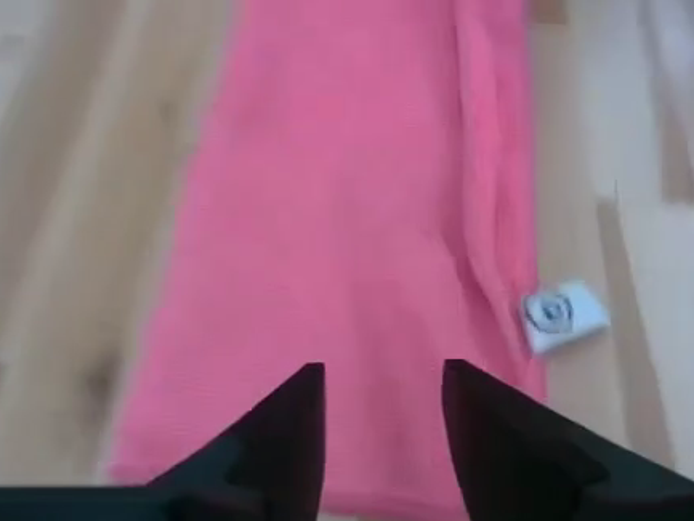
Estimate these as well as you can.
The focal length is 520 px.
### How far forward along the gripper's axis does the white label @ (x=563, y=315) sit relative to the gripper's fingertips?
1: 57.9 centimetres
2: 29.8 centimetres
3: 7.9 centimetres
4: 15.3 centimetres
3

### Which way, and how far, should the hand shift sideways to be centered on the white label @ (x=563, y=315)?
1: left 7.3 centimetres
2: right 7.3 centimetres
2

